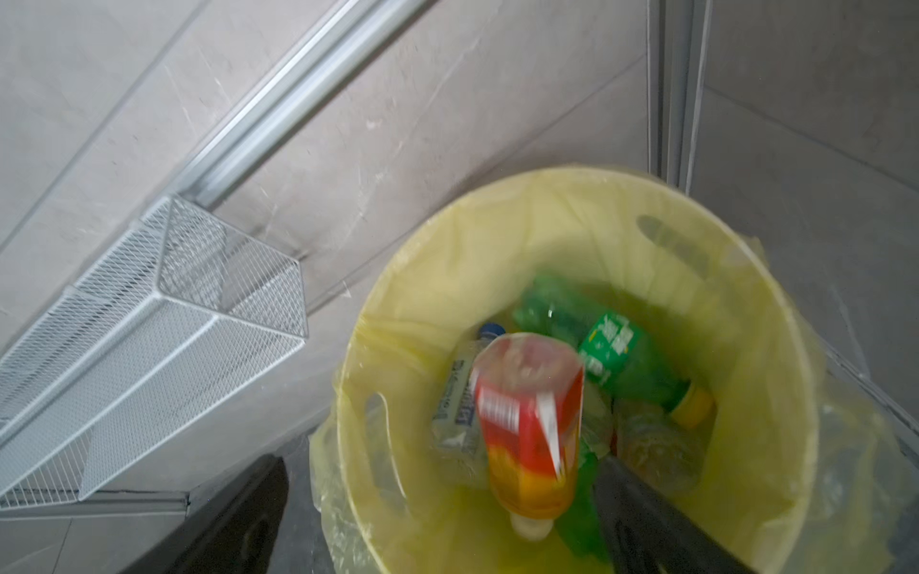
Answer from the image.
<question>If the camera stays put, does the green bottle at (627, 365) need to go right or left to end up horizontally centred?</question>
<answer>Left.</answer>
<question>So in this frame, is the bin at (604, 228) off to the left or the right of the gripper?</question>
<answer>Right.</answer>
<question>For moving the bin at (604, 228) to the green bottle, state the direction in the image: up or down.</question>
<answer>Down.</answer>
